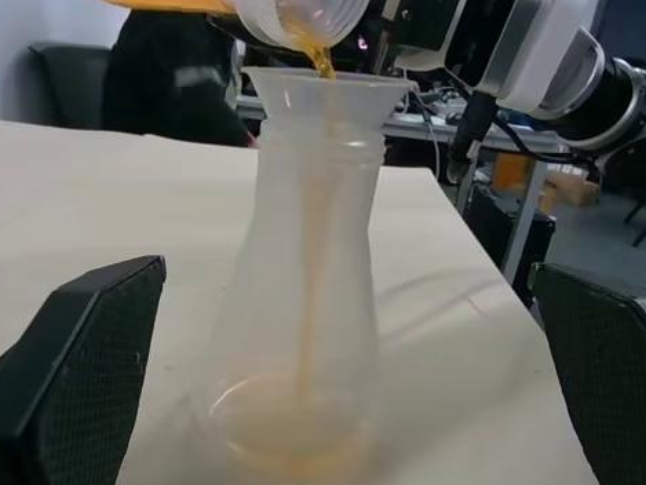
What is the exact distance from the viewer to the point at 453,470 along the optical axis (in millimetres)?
240

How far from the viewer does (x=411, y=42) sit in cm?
22.9

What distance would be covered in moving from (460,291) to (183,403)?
244 mm

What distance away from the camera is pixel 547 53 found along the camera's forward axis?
0.258m

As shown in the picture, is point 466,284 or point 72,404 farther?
point 466,284

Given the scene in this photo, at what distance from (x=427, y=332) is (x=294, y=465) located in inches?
6.06

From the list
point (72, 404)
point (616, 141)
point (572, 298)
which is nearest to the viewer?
point (72, 404)

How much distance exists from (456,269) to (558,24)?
246 millimetres

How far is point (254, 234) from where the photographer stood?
0.634 ft

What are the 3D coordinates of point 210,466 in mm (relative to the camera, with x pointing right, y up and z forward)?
(-46, -92, 221)

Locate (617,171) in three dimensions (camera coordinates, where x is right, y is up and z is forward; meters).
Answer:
(0.194, 0.047, 0.358)

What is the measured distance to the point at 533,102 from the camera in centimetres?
27.9

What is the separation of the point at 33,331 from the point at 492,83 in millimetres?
247

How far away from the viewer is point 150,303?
93 millimetres

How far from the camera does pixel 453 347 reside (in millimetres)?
342

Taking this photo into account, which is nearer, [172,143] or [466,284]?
[466,284]

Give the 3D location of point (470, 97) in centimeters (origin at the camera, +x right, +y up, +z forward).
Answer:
(8.0, 7.9, 29.4)

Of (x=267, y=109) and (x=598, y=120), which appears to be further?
(x=598, y=120)

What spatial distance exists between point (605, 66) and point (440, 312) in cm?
18.5

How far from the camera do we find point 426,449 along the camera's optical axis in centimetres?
24.9

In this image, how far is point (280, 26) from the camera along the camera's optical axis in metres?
0.176

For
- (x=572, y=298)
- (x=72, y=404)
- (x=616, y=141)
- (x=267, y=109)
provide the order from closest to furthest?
(x=72, y=404) → (x=572, y=298) → (x=267, y=109) → (x=616, y=141)

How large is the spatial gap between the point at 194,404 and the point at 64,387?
0.666 ft
